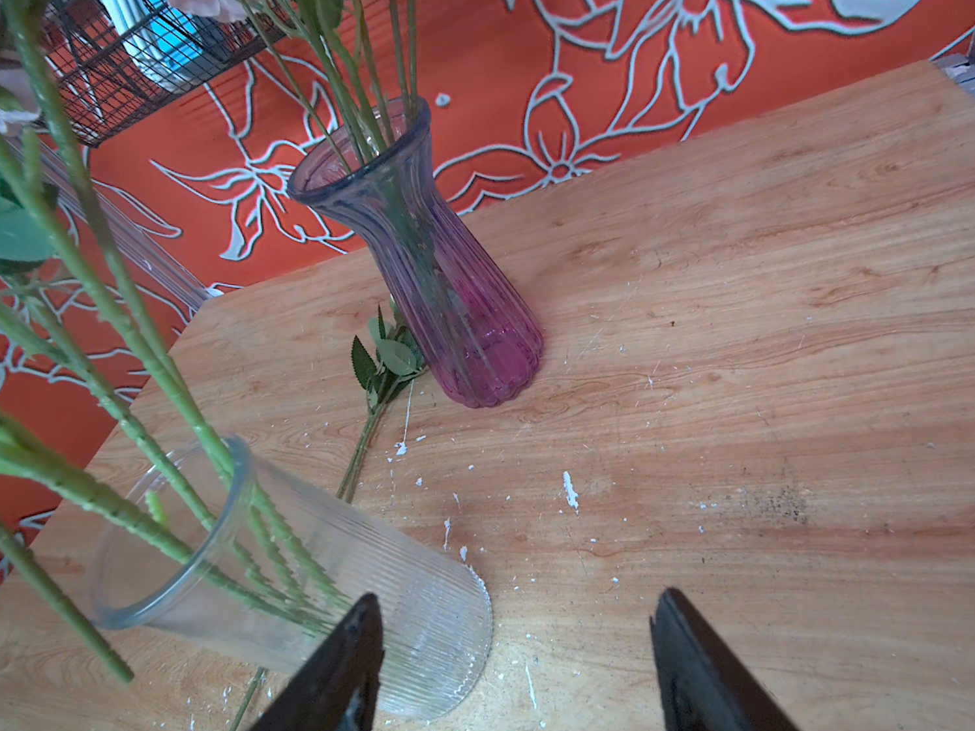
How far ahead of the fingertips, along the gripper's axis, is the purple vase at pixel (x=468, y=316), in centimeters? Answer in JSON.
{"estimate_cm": 25.5}
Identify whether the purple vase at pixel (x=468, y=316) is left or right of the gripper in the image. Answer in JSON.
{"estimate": "left"}
